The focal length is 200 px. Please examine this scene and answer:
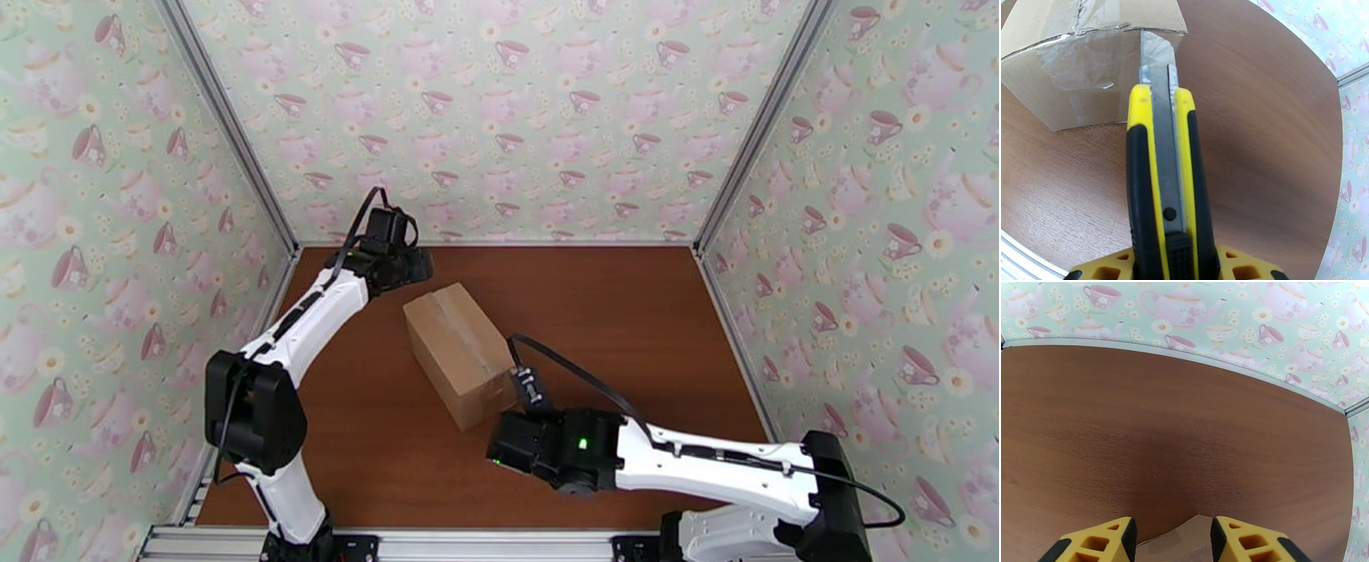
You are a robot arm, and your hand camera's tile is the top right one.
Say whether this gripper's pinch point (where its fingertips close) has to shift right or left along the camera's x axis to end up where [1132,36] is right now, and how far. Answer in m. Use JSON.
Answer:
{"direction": "left", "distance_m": 0.027}

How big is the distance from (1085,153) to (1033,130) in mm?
89

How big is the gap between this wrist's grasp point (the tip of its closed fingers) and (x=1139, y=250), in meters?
0.037

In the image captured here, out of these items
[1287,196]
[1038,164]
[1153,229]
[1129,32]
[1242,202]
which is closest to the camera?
[1153,229]

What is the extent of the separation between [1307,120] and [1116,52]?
0.402 metres

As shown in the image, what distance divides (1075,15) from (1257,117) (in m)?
0.294

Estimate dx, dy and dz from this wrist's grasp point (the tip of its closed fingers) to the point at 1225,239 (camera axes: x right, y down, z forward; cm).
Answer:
(6.4, 7.4, 16.2)

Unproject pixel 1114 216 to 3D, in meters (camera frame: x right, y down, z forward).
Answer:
(-0.078, 0.076, 0.218)

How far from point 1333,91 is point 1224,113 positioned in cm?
46.9

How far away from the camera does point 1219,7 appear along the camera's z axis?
0.330 m

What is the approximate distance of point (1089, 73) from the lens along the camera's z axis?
0.366 ft

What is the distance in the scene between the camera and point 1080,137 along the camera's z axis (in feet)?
0.722

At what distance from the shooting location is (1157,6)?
93mm

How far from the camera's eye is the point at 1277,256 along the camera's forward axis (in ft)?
0.897

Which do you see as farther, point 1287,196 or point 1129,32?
point 1287,196

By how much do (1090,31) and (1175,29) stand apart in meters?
0.047

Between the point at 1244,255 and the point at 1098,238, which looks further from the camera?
the point at 1098,238

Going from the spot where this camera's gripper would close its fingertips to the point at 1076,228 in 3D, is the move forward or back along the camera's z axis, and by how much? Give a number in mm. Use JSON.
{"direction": "forward", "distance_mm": 112}

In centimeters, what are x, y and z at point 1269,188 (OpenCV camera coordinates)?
(14.8, 5.6, 28.5)

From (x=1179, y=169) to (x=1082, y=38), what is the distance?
0.276 ft

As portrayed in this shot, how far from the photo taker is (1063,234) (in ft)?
0.641

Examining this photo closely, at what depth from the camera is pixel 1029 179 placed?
0.193 m

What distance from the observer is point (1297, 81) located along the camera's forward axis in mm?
356

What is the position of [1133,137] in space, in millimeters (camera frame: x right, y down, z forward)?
(-16, -6, 67)

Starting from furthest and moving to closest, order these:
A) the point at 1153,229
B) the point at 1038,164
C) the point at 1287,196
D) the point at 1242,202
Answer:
1. the point at 1287,196
2. the point at 1242,202
3. the point at 1038,164
4. the point at 1153,229

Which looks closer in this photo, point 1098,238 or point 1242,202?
point 1098,238

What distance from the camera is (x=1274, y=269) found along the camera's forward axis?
2.41 inches
